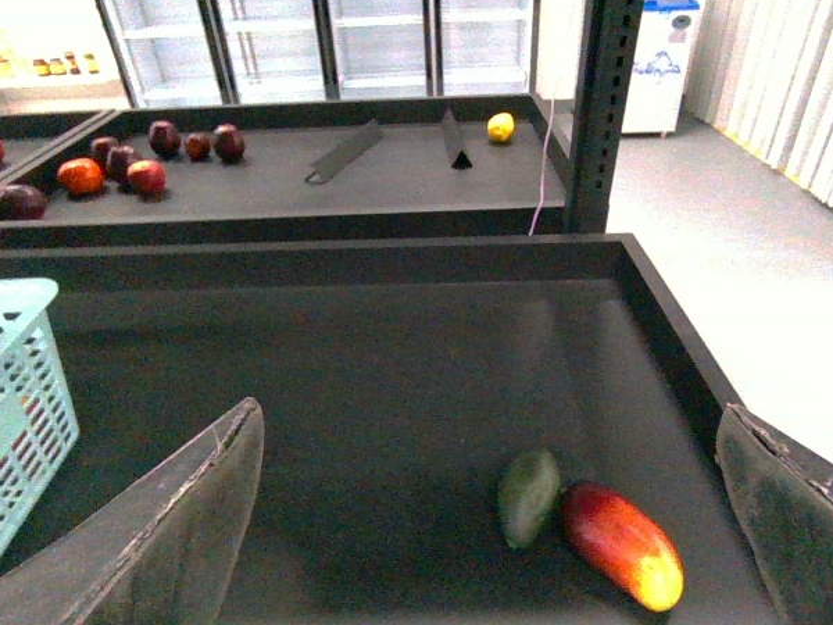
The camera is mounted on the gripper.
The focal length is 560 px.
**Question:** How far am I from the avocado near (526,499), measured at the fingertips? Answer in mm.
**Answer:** 436

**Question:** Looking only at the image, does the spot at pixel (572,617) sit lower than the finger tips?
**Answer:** yes

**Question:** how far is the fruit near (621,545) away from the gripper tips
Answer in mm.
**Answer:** 427

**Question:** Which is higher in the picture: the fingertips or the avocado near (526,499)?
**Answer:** the fingertips

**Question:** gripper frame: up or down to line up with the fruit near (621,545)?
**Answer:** down

